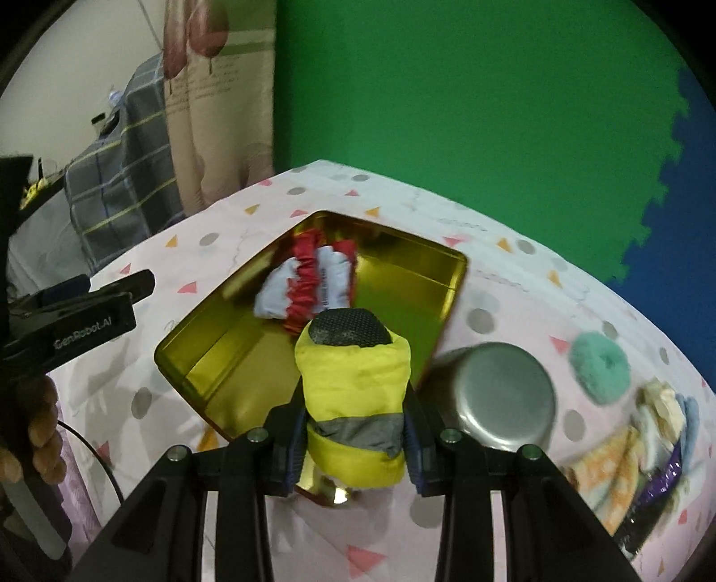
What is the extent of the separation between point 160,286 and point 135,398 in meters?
0.15

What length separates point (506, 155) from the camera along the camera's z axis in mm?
315

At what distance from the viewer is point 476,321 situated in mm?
251

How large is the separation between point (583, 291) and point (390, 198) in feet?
1.07

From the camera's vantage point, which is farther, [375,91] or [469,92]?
[375,91]

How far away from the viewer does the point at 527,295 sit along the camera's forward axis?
0.27m

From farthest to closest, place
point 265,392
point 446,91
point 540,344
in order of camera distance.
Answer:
point 446,91 → point 540,344 → point 265,392

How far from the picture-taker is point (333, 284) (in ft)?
0.80

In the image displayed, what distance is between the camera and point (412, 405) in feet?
0.31

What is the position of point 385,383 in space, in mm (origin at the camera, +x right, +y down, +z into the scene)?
(12, 27, 98)

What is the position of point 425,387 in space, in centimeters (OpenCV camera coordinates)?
(5.2, 5.7, 19.0)

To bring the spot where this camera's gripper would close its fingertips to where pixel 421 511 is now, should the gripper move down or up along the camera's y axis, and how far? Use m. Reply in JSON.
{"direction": "down", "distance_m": 0.098}

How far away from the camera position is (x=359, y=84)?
39.4 centimetres

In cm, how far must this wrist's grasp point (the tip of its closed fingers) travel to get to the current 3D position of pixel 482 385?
9.3

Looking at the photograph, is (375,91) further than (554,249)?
Yes

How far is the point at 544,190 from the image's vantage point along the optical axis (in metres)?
0.30

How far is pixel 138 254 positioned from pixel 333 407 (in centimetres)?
42.8

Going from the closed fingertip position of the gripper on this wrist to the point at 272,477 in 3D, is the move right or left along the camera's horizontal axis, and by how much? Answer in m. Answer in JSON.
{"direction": "left", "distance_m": 0.024}

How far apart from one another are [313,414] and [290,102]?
702 millimetres

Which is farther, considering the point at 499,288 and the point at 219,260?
the point at 219,260

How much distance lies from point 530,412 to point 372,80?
54.0cm

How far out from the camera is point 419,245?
0.865ft

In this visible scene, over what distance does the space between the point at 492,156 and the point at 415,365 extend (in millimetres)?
340

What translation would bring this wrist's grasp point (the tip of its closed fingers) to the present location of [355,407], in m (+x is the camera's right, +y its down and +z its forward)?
(0.000, -0.002, -0.036)

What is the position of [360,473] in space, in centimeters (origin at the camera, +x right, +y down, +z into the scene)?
(0.3, 5.7, 8.3)

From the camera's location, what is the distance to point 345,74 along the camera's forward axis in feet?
1.29

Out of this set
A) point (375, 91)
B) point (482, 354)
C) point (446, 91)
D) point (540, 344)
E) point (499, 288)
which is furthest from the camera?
point (375, 91)
